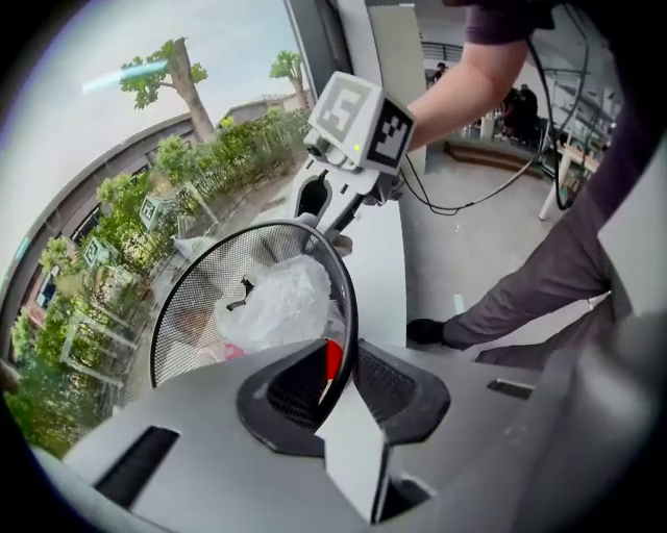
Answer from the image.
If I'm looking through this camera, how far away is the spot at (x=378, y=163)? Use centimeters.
11.7 cm
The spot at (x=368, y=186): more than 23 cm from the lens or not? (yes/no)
no
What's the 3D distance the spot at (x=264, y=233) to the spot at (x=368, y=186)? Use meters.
0.124 m
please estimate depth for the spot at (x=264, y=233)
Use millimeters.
172 mm
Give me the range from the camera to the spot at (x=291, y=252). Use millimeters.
177 mm
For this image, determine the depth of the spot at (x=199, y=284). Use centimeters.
16.1 cm
